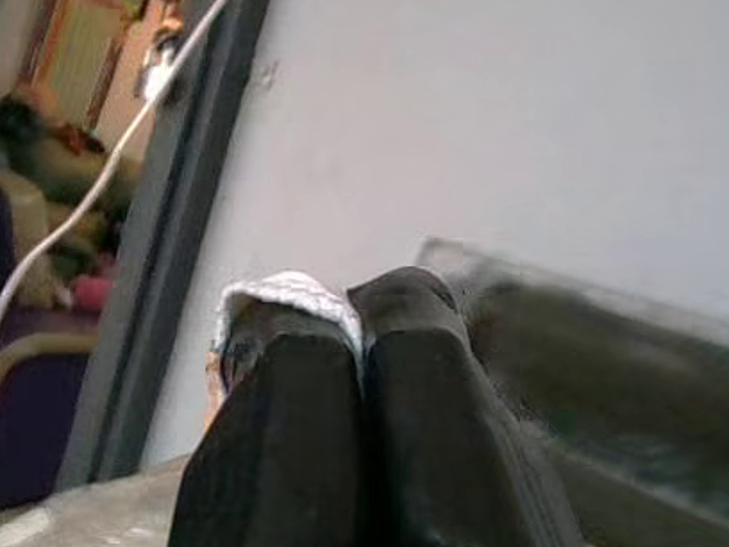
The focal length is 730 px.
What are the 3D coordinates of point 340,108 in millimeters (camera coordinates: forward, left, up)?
(823, 29, 191)

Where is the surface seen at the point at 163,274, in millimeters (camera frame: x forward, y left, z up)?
(830, 238, -1)

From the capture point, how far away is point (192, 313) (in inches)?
32.94

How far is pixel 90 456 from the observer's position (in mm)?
844

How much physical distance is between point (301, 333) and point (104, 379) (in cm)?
83.4

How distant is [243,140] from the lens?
2.748 ft

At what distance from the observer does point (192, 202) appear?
841mm

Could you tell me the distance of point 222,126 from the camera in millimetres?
842

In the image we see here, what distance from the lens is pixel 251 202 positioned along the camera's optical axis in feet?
2.723

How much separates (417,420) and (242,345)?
0.077ft

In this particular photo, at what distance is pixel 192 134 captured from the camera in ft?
2.752

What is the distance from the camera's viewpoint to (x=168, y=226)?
84.2 cm

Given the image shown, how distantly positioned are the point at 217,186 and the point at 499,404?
802 mm

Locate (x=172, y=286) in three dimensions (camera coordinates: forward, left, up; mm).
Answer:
(835, 229, -16)

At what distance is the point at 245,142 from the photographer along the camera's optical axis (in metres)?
0.837

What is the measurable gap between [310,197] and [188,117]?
17.6cm

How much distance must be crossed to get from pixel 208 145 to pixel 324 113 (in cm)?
14.3
